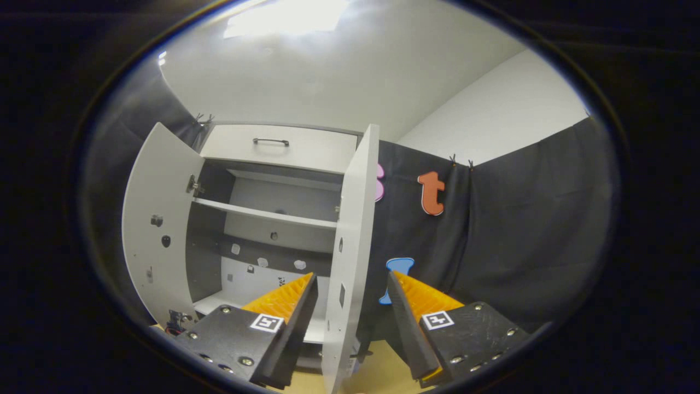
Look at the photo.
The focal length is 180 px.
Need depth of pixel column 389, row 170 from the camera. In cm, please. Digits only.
83.9

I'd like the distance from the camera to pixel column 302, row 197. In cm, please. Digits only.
70.9

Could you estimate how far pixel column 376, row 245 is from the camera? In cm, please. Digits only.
73.7

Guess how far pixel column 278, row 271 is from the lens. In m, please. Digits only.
0.623

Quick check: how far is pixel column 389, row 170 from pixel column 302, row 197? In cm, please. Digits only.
44.3

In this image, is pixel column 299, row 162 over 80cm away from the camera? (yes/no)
No.

